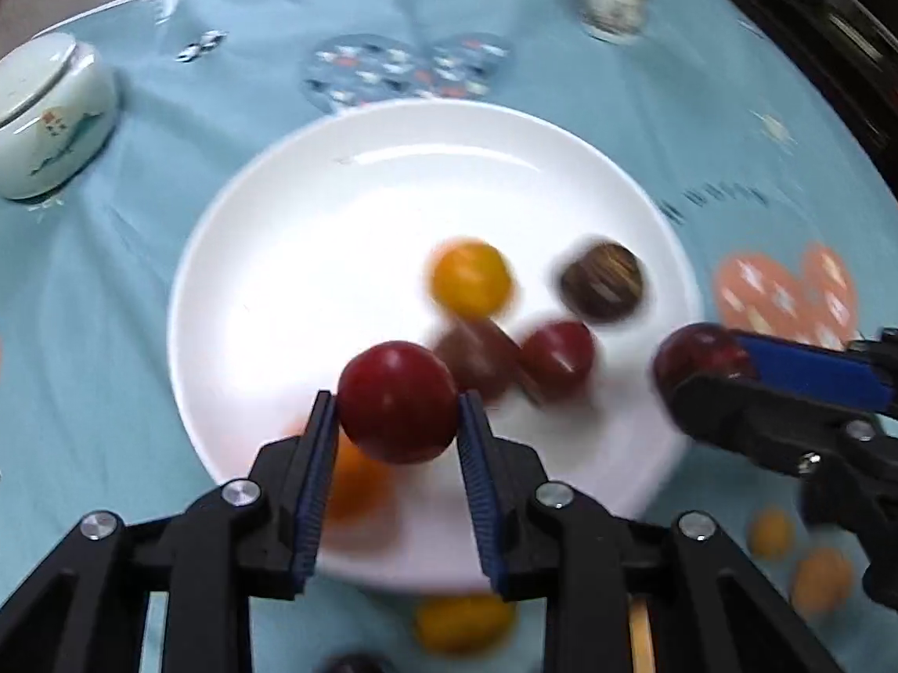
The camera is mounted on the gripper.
(1) Suppose the picture is mirrored top-to-bottom. Is the round red glossy fruit at pixel 398,400 then to the right or left of the red plum?
Solution: Left
(2) If you walked around to the far side and faced the camera, would the round red glossy fruit at pixel 398,400 be on your left or right relative to the red plum?
Solution: Right
